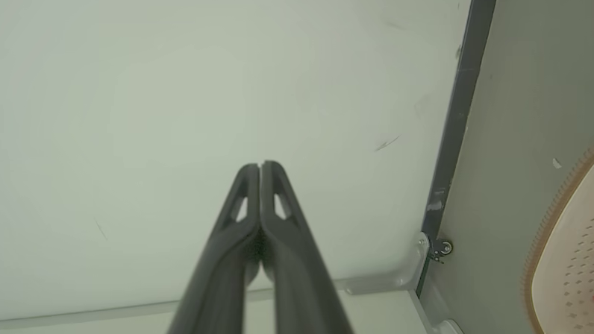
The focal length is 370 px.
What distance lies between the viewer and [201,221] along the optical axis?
822 mm

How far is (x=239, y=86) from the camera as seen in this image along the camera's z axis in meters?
0.650

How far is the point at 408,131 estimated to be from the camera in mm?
793

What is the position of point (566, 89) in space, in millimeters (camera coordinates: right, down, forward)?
(377, -109, 567)

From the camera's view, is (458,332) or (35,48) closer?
(35,48)

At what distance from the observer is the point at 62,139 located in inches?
24.81

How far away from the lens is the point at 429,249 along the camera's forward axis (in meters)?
0.939

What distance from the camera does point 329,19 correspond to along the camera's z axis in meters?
0.618

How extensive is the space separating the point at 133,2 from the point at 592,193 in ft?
2.022

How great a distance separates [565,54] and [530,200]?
0.789 ft

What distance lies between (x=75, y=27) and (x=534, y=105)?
73.3cm

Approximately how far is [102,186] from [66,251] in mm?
226

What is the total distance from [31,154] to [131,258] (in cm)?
34.0

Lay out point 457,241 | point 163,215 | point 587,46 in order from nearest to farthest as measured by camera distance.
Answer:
1. point 587,46
2. point 163,215
3. point 457,241

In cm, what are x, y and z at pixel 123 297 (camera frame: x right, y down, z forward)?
(-45.7, 34.6, 92.0)

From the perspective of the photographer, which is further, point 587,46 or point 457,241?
point 457,241

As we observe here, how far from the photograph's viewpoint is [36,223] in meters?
0.730

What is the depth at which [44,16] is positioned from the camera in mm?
506

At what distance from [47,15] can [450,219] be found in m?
0.922

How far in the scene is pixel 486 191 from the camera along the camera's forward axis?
785 mm

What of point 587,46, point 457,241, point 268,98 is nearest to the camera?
point 587,46

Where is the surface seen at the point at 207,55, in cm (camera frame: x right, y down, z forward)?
(-15.0, -18.9, 60.4)
